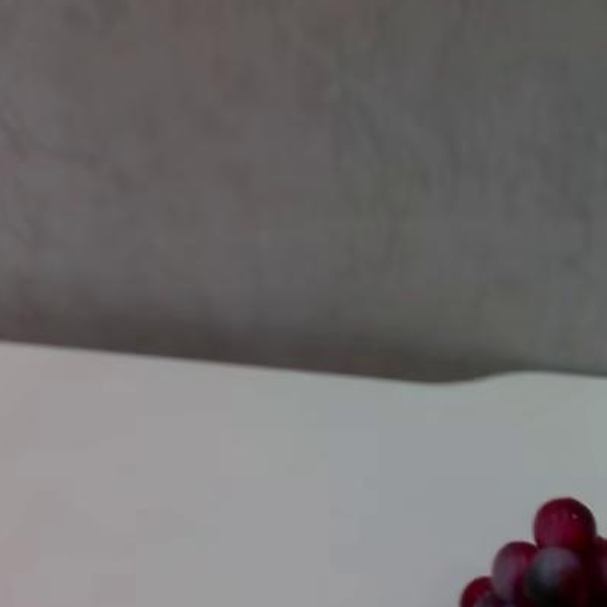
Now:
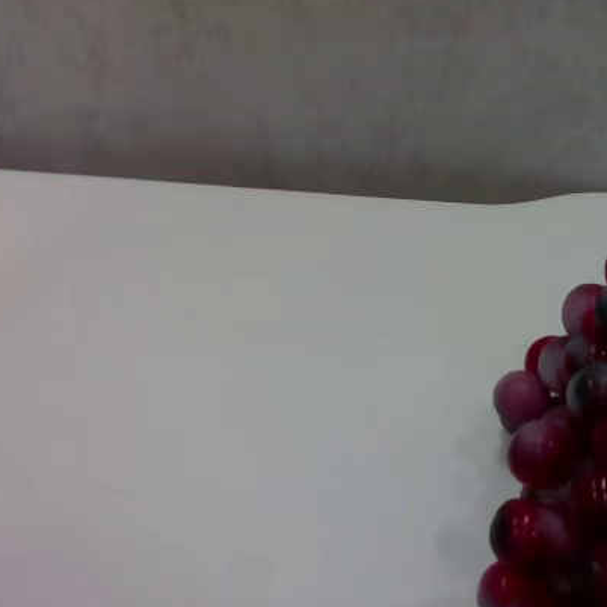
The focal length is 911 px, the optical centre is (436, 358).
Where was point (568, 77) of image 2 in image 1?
[506, 263]
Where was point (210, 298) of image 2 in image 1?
[133, 500]
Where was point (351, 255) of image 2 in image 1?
[284, 446]
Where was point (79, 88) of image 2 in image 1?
[12, 254]
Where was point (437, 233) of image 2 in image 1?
[374, 418]
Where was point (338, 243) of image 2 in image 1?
[273, 431]
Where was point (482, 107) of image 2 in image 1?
[422, 287]
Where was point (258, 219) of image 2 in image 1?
[191, 401]
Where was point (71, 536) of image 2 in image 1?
out of view
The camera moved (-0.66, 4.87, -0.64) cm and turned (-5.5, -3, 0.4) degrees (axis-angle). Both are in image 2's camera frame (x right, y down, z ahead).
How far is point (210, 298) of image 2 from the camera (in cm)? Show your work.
Match in image 1: (133, 500)
Lens distortion: small
With the camera's turn undone = (133, 500) rotated by (5.5, 3, -0.4) degrees = (189, 412)
Parallax in y = 412 − 298 = 114 px
Pixels from centre = 412 − 358 = 54 px
Depth = (focal length × move down − pixels from centre × move ahead) / parallax = (911 × 4.87 − 54 × (-0.64)) / 114 = (4436.57 − (-34.56)) / 114 = 4471.13 / 114 = 39.2 cm
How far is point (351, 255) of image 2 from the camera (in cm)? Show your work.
Match in image 1: (284, 446)
Lens distortion: small
With the camera's turn undone = (284, 446) rotated by (5.5, 3, -0.4) degrees = (334, 359)
Parallax in y = 359 − 255 = 104 px
Pixels from centre = 359 − 358 = 1 px
Depth = (focal length × move down − pixels from centre × move ahead) / parallax = (911 × 4.87 − 1 × (-0.64)) / 104 = (4436.57 − (-0.64)) / 104 = 4437.21 / 104 = 42.7 cm
